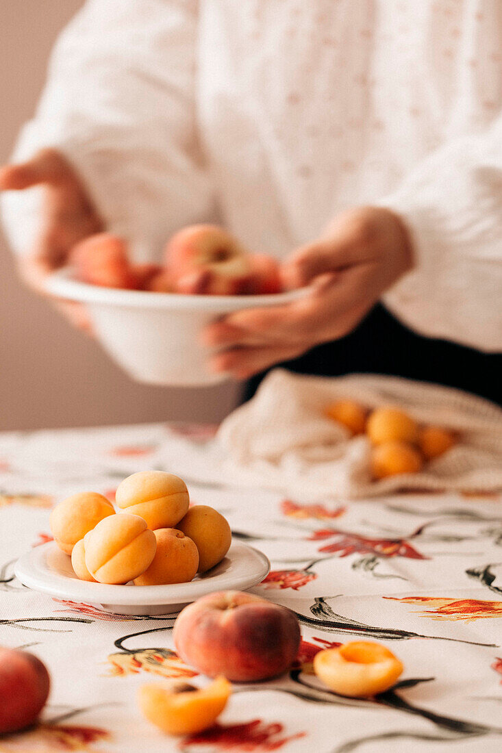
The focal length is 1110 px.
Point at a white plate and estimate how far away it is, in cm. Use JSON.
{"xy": [137, 597], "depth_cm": 67.2}
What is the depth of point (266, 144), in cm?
129.7
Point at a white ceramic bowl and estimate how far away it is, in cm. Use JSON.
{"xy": [157, 326], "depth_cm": 93.3}
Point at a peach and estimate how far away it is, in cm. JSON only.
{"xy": [237, 636], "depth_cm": 61.9}
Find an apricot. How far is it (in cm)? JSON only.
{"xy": [184, 706], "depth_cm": 58.3}
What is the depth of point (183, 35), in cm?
137.1
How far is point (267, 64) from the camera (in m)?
1.264
